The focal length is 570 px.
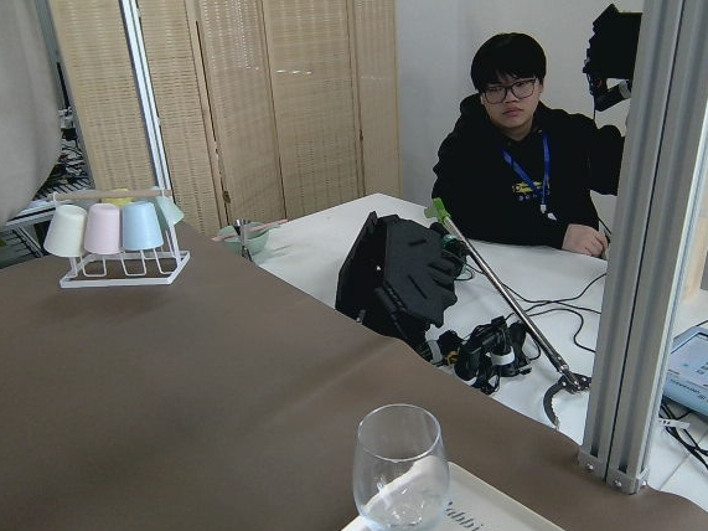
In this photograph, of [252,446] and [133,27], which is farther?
[133,27]

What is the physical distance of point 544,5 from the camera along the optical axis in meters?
2.437

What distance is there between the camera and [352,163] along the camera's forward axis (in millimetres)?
2514

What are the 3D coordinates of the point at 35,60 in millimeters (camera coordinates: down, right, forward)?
(-620, -961, 1732)

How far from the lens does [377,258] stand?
3.524ft

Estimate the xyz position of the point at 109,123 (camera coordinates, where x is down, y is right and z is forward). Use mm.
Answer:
(-442, -759, 1790)

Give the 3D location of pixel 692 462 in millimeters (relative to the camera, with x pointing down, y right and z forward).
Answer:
(267, 460, 773)

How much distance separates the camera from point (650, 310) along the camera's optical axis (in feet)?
1.711

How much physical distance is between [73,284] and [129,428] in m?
0.507

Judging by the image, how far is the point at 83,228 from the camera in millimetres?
1098

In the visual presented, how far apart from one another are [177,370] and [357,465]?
1.660 feet

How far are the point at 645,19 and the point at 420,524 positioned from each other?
16.91 inches

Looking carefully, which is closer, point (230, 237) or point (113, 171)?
point (230, 237)

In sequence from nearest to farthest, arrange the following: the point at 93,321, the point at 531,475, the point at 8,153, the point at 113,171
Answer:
the point at 531,475 < the point at 93,321 < the point at 8,153 < the point at 113,171

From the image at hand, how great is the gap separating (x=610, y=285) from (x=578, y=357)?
19.85 inches

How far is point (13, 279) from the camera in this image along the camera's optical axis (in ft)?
3.956

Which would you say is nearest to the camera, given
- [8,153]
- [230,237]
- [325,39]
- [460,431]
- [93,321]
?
[460,431]

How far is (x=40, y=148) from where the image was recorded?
1797mm

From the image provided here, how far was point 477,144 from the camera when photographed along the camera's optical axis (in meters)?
1.651

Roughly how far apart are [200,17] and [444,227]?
1.043m

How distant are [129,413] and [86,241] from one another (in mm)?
453

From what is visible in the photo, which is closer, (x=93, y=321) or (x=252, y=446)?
(x=252, y=446)

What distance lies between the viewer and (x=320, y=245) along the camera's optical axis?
1510 millimetres
